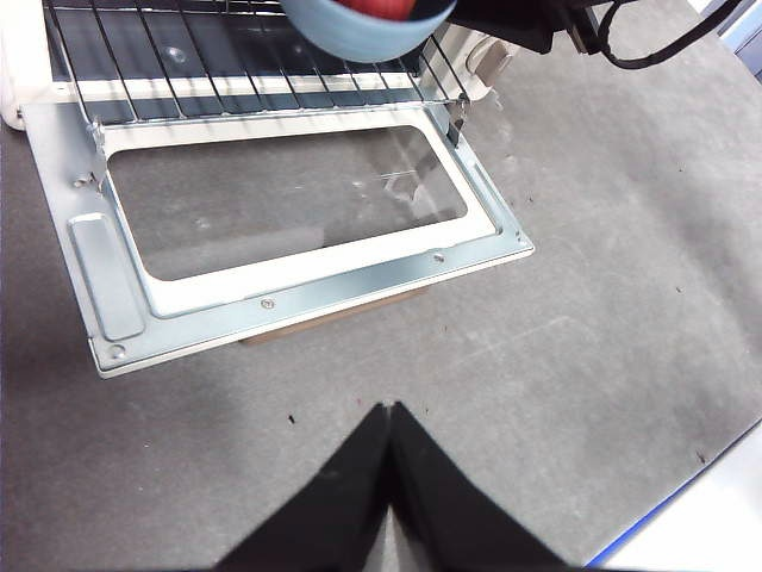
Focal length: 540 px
Query: Looking at the image, how far left or right of the fingertips is the bowl located at (350, 35)?
(1) 2 centimetres to the right (2) 2 centimetres to the left
Result: 2
Query: Along the gripper's pointing direction, would the bowl located at (350, 35) lie beyond a 40 centimetres advance?
(1) Yes (2) No
Result: 2
